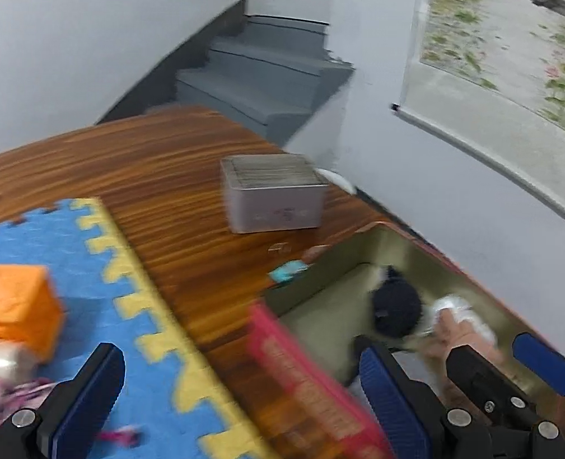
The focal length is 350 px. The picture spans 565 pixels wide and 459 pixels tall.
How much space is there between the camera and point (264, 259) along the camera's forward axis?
361 millimetres

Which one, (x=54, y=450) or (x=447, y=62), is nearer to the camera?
(x=54, y=450)

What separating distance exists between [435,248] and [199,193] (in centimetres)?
114.2

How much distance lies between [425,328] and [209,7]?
2060 millimetres

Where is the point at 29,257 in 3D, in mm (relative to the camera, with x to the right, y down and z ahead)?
(-253, 25, 279)

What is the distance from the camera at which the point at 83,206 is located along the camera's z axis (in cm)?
35.9

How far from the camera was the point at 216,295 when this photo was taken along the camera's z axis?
31.1 cm

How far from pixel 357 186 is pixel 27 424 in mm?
1591

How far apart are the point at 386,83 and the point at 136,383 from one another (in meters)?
1.375

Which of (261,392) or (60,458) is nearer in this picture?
(60,458)

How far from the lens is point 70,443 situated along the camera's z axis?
0.059 metres

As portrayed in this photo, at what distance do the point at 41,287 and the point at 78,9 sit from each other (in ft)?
5.848

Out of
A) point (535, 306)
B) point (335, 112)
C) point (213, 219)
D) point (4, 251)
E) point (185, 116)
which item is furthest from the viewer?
point (335, 112)

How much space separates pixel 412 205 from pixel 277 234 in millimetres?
1103

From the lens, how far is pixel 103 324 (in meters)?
0.237

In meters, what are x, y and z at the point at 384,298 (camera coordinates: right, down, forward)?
(0.086, 0.056, 0.275)

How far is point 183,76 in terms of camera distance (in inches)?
70.62

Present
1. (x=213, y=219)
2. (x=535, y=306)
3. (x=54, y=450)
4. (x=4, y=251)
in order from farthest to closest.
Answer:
(x=535, y=306), (x=213, y=219), (x=4, y=251), (x=54, y=450)

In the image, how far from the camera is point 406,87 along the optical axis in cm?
119.3

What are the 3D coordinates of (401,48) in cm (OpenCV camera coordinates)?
(47.7, -69.9, 114.8)

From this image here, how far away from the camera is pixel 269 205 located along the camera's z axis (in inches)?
14.93

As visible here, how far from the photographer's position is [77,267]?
0.280m

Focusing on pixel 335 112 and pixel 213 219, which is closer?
pixel 213 219
